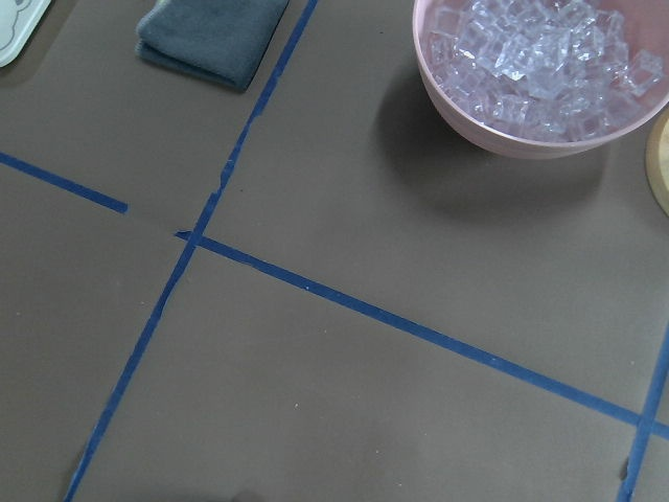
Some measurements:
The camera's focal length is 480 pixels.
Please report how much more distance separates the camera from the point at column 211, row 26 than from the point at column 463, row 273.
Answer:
About 6 cm
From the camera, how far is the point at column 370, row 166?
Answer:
About 44 cm
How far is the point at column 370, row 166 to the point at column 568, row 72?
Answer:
About 17 cm
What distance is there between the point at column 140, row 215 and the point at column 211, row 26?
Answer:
About 20 cm
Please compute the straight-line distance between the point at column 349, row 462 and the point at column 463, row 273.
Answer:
About 18 cm
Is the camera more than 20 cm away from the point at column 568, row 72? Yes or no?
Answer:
Yes
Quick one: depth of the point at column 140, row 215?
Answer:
About 44 cm
